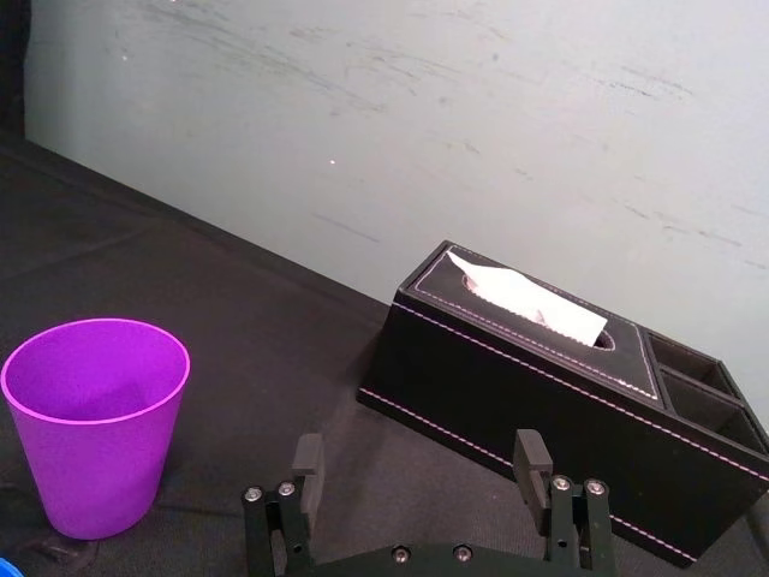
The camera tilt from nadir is 64 deg.
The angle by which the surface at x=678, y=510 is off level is 89 deg.
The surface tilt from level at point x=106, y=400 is 83 deg.
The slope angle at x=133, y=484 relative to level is 84 deg.
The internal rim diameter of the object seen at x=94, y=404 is 2.4 in.
